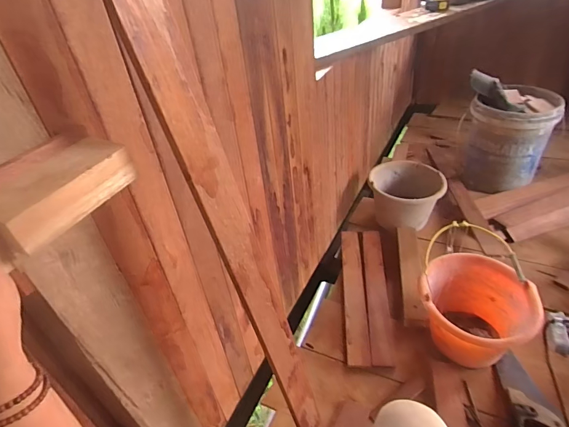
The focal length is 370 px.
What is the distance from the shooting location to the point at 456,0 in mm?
1496

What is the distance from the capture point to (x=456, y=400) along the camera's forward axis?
36.41 inches

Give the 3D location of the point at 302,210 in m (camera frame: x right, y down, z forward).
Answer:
(0.055, -0.010, 1.117)

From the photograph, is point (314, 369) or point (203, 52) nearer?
point (203, 52)

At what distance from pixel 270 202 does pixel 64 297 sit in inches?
20.75

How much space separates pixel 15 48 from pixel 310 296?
1361 mm

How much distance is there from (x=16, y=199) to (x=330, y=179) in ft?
3.448

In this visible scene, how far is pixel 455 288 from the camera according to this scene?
3.675ft

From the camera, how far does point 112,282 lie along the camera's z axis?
1.688 ft

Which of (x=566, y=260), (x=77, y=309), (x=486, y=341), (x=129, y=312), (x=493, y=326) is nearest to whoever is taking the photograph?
(x=77, y=309)

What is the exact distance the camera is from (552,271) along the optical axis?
4.119ft

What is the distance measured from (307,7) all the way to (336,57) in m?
0.273

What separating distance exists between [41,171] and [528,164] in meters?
1.749

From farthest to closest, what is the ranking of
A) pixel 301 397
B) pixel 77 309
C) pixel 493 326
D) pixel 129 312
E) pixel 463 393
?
pixel 493 326
pixel 463 393
pixel 301 397
pixel 129 312
pixel 77 309

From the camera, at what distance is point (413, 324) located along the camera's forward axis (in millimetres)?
1102

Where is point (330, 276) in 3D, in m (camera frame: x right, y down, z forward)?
(0.188, 0.256, 1.520)

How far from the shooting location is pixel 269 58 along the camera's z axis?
775 mm

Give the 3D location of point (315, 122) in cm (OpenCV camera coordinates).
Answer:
(8.7, -25.7, 105.9)

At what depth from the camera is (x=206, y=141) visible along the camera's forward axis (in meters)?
0.428

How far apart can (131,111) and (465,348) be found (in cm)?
89.0

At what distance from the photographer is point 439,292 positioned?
1143mm

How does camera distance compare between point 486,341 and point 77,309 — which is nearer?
point 77,309
